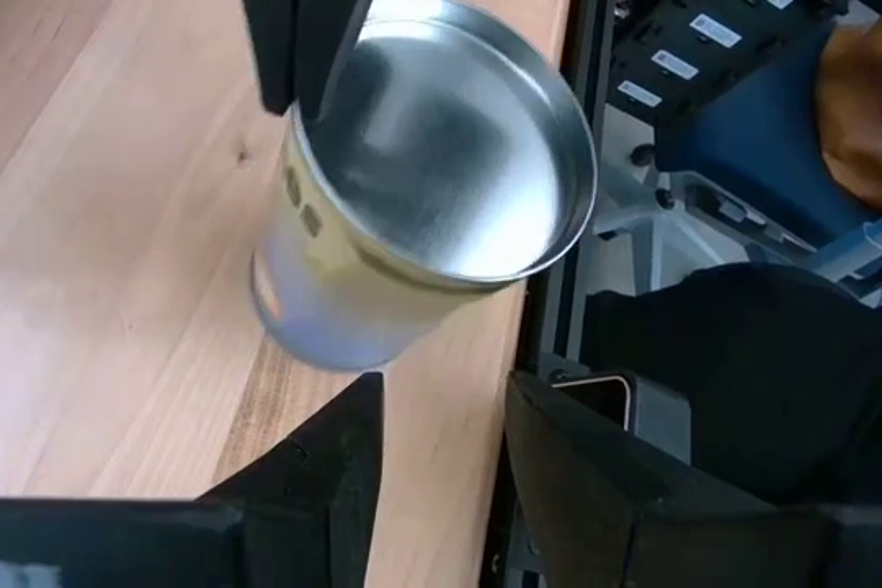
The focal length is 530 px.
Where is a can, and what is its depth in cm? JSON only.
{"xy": [433, 190], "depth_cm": 10.4}
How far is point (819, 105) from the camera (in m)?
0.857
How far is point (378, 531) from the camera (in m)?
0.174
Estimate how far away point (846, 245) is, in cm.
73.7
